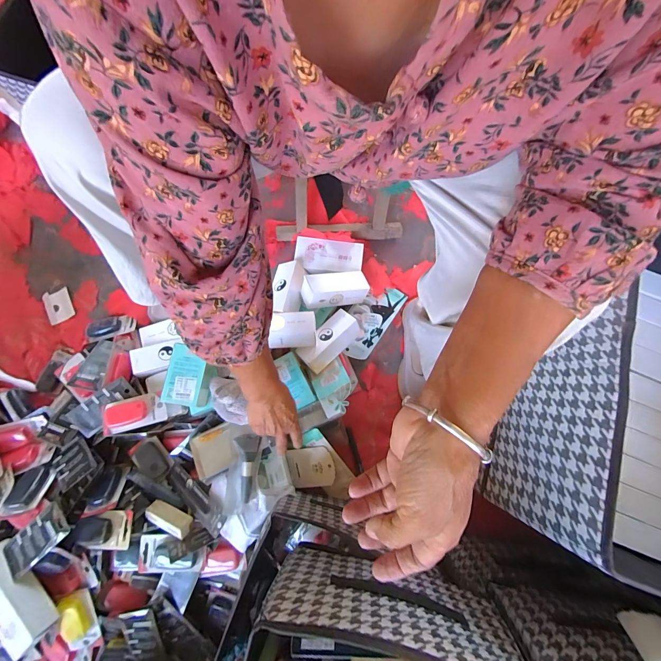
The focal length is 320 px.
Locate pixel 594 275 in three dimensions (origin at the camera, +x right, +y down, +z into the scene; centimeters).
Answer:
(15.9, -3.3, 19.4)

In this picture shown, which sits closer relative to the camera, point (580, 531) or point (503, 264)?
point (503, 264)

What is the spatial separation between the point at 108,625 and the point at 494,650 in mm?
589

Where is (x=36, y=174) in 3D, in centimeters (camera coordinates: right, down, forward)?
(-70.3, -37.4, 76.8)

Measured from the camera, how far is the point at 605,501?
0.317 metres

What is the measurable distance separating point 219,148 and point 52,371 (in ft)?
2.352

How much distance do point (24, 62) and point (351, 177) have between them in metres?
0.870

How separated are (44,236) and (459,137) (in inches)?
35.88

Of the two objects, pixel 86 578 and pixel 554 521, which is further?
pixel 86 578

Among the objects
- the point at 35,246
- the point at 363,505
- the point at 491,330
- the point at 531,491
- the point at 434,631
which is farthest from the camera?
the point at 35,246

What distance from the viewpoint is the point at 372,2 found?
14.9cm

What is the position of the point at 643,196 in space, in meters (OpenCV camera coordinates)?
(0.184, -0.079, 0.188)

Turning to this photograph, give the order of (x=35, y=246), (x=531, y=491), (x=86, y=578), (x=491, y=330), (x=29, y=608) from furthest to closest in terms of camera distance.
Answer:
1. (x=35, y=246)
2. (x=86, y=578)
3. (x=29, y=608)
4. (x=531, y=491)
5. (x=491, y=330)

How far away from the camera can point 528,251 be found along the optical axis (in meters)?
0.208

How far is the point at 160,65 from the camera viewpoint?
146 millimetres

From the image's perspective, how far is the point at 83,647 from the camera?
0.532m

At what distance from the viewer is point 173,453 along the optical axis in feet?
1.940

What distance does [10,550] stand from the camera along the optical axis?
1.605ft

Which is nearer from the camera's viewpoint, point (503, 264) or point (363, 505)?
point (503, 264)

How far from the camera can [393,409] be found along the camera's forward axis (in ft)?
2.212

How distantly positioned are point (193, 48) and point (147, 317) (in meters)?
0.636

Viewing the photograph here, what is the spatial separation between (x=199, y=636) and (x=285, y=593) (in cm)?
33.7

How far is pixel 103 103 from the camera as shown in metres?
0.167
